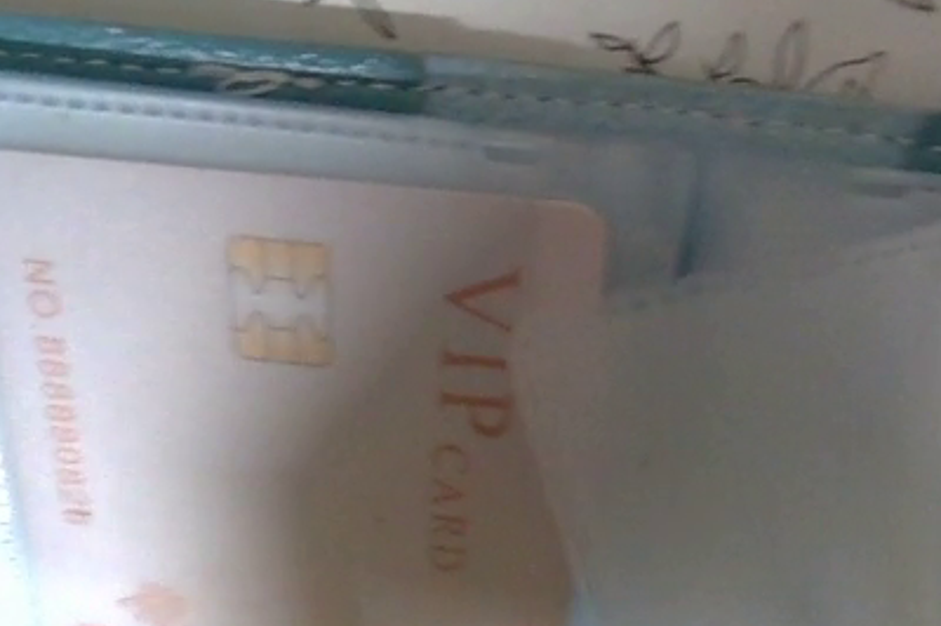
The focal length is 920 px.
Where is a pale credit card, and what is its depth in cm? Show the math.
Position in the image: (269, 481)
Edges: (1, 509), (564, 560)
Size in pixels = sqrt((564 - 1)**2 + (560 - 509)**2) = 565 px
True size ~ 5.8 cm
Depth = focal length * true size / size in pixels = 920 * 5.8 / 565 = 9.4 cm
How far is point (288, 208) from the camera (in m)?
0.080
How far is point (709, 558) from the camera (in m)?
0.091
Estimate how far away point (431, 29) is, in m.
0.080
